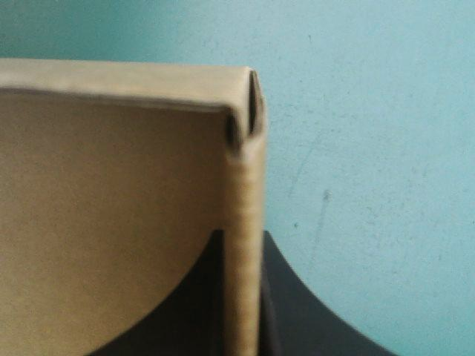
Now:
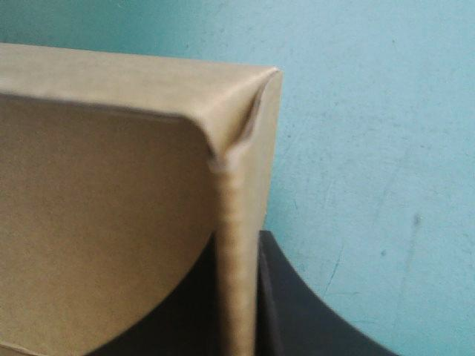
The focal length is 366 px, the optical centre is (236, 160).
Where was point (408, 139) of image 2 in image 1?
[320, 123]
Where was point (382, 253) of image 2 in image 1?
[295, 225]
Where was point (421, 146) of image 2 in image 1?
[332, 130]
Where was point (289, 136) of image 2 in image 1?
hidden
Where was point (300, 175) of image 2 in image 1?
hidden
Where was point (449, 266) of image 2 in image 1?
[354, 236]
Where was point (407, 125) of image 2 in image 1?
[320, 112]
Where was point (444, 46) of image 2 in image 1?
[354, 40]
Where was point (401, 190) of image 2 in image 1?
[314, 169]
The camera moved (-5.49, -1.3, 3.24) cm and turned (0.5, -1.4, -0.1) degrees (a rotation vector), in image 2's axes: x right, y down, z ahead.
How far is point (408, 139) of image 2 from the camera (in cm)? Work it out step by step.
Match in image 1: (320, 123)
Lens distortion: small
Without the rotation = (320, 123) rotated by (-0.5, 1.4, 0.1) degrees = (329, 126)
Disparity in x = 329 - 408 = -79 px
Pixels from centre = 329 - 236 = 93 px
Depth = (focal length * move right - pixels from centre * move ahead) / disparity = (366 * (-5.49) - 93 * 3.24) / (-79) = (-2009.34 - 301.32) / (-79) = -2310.66 / (-79) = 29.2 cm
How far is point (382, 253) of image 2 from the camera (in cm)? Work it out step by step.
Match in image 1: (295, 225)
Lens distortion: small
Without the rotation = (295, 225) rotated by (-0.5, 1.4, 0.1) degrees = (304, 229)
Disparity in x = 304 - 382 = -78 px
Pixels from centre = 304 - 236 = 68 px
Depth = (focal length * move right - pixels from centre * move ahead) / disparity = (366 * (-5.49) - 68 * 3.24) / (-78) = (-2009.34 - 220.32) / (-78) = -2229.66 / (-78) = 28.6 cm
